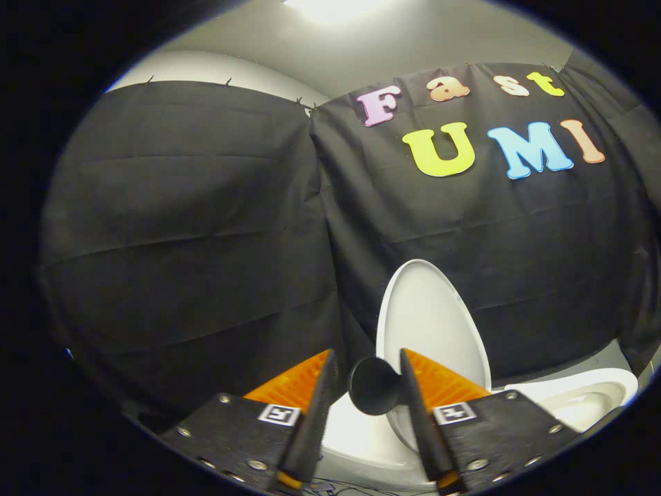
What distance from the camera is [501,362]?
699 millimetres

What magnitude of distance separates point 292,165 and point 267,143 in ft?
0.650

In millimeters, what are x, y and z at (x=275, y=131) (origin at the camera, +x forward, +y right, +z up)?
(1075, -333, 730)

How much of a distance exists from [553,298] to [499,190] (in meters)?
0.619

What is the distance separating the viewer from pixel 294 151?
1139 mm

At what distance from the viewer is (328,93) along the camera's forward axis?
2.344 metres

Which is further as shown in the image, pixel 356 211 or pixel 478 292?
pixel 356 211

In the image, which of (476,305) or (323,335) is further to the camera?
(323,335)

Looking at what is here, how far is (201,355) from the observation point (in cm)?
63.9

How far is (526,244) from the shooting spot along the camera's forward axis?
68.3cm

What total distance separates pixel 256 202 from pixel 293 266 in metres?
0.367

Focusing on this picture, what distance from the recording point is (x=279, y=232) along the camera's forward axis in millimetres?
1001

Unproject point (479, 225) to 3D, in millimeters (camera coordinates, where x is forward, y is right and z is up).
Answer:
(795, 618, 117)

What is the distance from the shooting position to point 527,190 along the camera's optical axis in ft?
2.205

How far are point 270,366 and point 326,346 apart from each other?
12.25 inches

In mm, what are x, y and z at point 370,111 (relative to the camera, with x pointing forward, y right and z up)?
(1069, 187, 913)

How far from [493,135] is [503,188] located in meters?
0.328

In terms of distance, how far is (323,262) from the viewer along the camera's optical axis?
1119 millimetres

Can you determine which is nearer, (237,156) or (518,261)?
(518,261)

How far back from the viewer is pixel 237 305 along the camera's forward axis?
2.625 ft

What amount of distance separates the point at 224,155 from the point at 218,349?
2.992ft
